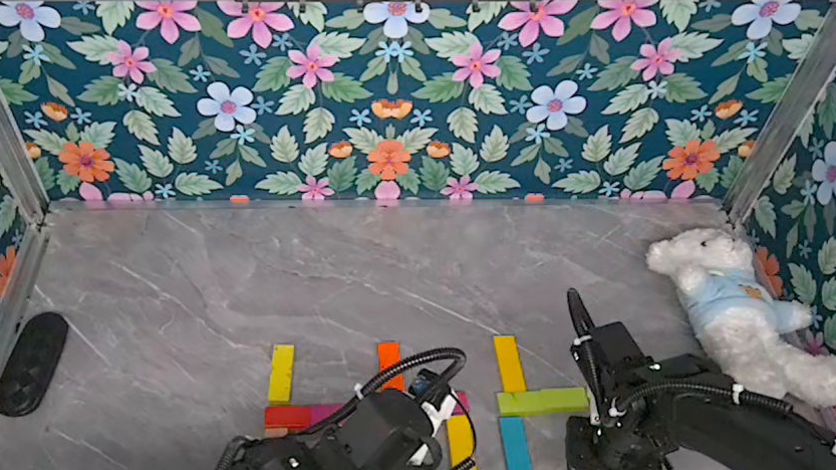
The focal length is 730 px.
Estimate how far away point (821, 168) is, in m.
1.062
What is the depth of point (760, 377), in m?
0.891
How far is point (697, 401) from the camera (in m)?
0.614
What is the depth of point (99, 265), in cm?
115.6
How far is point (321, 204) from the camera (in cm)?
126.6
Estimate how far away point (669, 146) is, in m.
1.182
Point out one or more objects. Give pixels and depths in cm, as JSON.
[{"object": "black oval remote", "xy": [32, 366], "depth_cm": 99.5}]
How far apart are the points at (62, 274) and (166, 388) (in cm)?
28.5
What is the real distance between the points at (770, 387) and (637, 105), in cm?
46.5
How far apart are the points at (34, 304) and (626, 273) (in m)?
0.905
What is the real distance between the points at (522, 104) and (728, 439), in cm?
66.7
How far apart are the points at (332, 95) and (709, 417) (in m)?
0.713
